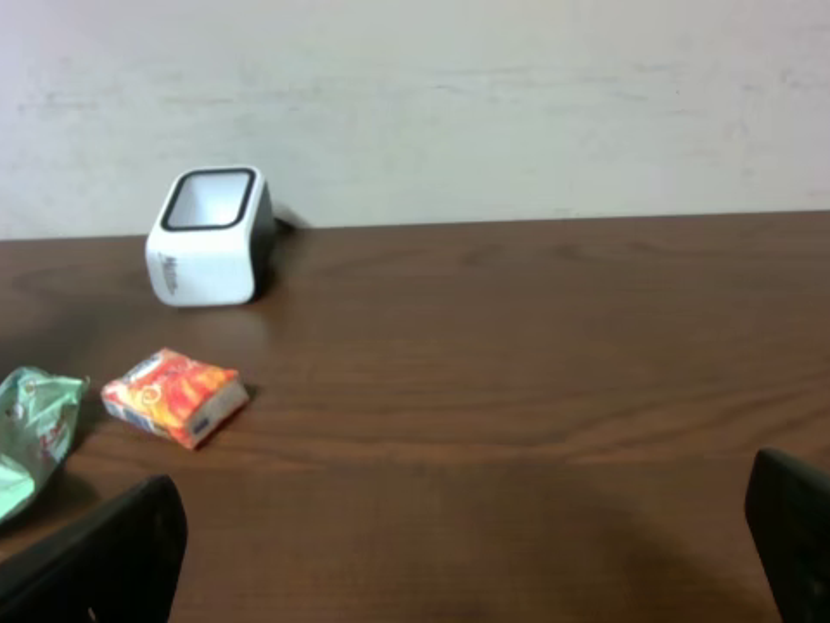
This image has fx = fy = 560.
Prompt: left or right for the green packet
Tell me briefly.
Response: Pretty sure it's left.

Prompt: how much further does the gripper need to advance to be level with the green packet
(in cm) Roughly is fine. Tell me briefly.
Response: Still 16 cm.

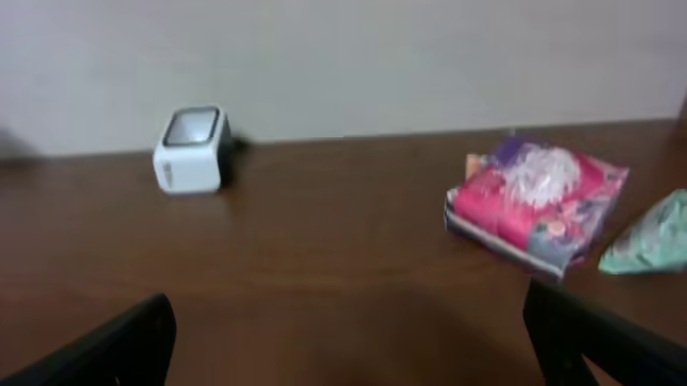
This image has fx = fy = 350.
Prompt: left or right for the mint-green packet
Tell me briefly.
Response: Pretty sure it's right.

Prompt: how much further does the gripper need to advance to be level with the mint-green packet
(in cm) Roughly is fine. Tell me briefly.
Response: Still 17 cm.

